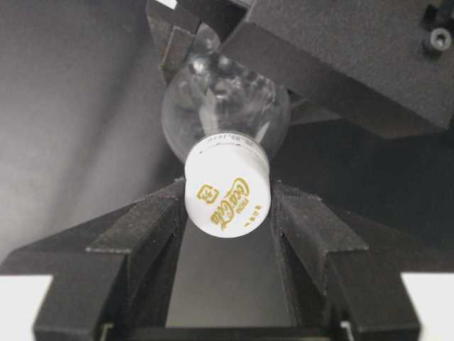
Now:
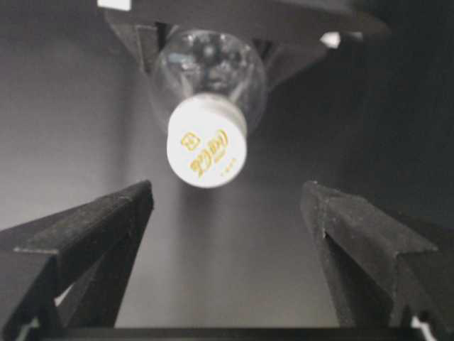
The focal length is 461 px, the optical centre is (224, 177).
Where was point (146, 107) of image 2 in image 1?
[143, 95]
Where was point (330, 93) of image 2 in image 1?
[329, 138]
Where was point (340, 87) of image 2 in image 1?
[340, 135]
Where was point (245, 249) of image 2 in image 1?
[197, 262]
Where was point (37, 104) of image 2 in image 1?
[27, 55]
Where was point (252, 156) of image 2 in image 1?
hidden
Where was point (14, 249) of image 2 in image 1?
on the gripper
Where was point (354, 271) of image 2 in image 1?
on the gripper
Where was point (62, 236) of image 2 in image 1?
on the gripper
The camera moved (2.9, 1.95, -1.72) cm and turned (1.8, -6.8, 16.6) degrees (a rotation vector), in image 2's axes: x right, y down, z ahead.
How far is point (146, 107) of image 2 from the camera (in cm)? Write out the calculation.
In image 1: (143, 95)
Lens distortion: small
Without the rotation = (143, 95) rotated by (-1.8, 6.8, -16.6) degrees = (181, 129)
Disparity in x = 181 - 146 = 35 px
Pixels from centre = 181 - 224 = -43 px
Depth = (focal length · move right - pixels from centre · move ahead) / disparity = (461 · 2.9 - (-43) · (-1.72)) / 35 = (1336.9 - 73.96) / 35 = 1262.94 / 35 = 36.1 cm
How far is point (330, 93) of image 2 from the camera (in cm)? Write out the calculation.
In image 1: (329, 138)
Lens distortion: small
Without the rotation = (329, 138) rotated by (-1.8, 6.8, -16.6) degrees = (373, 114)
Disparity in x = 373 - 330 = 43 px
Pixels from centre = 373 - 224 = 149 px
Depth = (focal length · move right - pixels from centre · move ahead) / disparity = (461 · 2.9 - 149 · (-1.72)) / 43 = (1336.9 - (-256.28)) / 43 = 1593.18 / 43 = 37.1 cm
